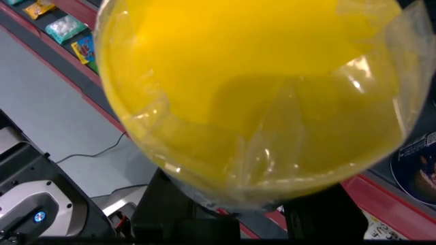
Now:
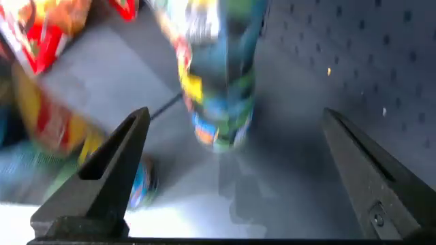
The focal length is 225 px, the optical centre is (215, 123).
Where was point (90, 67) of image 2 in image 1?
out of view
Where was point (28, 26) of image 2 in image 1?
out of view
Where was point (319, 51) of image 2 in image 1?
out of view
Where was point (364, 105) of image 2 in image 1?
out of view
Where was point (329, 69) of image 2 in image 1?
out of view
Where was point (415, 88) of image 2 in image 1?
out of view
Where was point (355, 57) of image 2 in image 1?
out of view
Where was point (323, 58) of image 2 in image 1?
out of view
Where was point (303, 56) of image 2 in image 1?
out of view
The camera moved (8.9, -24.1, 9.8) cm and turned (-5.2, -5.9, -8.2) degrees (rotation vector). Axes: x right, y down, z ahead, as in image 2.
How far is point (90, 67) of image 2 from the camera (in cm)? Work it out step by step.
Same point in image 1: out of view, so can't triangulate
Estimated depth ≈ 31.5 cm
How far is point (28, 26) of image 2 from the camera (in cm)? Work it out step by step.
Same point in image 1: out of view, so can't triangulate
Estimated depth ≈ 29.0 cm
